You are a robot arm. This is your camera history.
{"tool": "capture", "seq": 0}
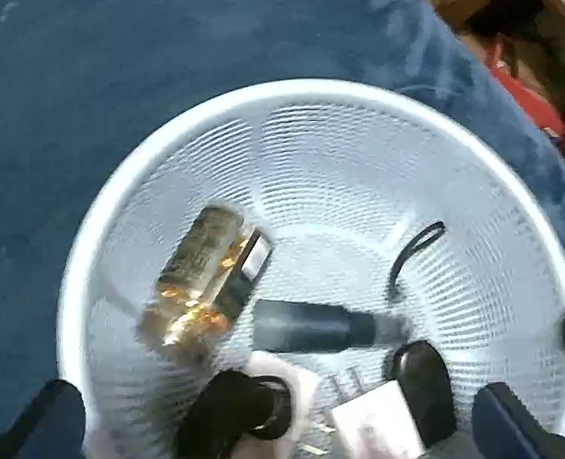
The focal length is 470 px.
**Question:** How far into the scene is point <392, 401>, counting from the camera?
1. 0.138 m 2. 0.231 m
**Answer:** 2.

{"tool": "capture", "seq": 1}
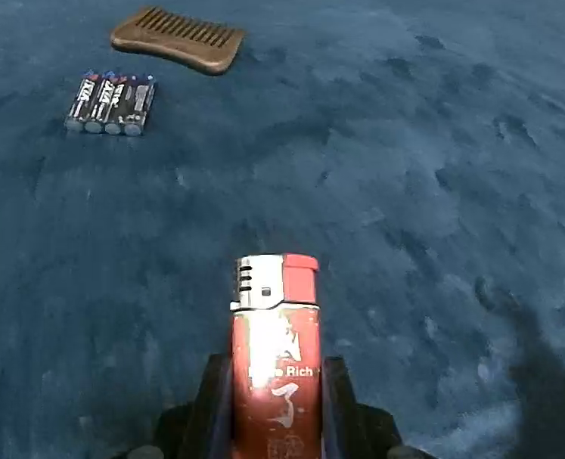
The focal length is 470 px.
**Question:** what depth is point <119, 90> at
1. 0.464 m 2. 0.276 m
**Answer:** 2.

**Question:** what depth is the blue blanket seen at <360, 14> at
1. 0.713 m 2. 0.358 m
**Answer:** 2.

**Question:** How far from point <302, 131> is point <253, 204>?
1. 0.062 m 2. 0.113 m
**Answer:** 1.

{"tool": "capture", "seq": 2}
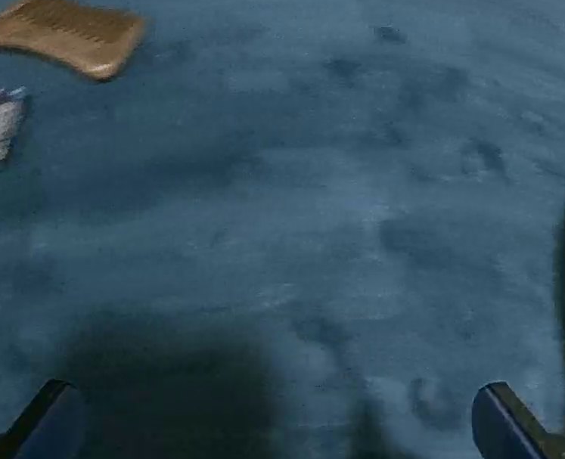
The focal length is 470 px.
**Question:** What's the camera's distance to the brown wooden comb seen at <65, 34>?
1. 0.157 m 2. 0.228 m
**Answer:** 2.

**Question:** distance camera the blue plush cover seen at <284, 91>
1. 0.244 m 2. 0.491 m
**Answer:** 1.

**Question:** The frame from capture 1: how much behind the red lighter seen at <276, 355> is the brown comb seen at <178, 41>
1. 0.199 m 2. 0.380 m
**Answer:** 1.

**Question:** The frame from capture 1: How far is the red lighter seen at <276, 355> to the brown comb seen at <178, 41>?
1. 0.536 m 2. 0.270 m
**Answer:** 2.

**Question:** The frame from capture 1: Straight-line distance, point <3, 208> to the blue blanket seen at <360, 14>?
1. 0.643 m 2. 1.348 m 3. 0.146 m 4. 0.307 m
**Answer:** 4.

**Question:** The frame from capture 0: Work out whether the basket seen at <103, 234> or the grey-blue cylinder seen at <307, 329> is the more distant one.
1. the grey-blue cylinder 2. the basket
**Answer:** 1.

